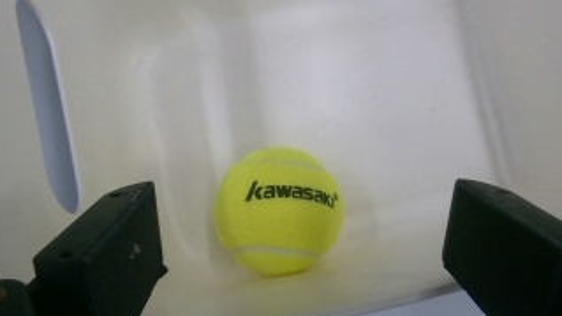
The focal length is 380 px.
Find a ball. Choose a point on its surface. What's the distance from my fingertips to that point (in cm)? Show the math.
Where the fingertips would meet: at (306, 234), depth ~ 11.2 cm
Ball: at (281, 210), depth ~ 17.6 cm
Ahead = object depth - fingertip depth = 17.6 - 11.2 = 6.4 cm
Right of the fingertips ~ -0.7 cm
Down from the fingertips ~ -0.7 cm
Distance = sqrt(ahead**2 + right**2 + down**2) = sqrt(6.4**2 + (-0.7)**2 + (-0.7)**2) = 6.5 cm
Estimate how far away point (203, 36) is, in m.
0.243
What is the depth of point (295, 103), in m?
0.244
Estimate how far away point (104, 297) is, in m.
0.073
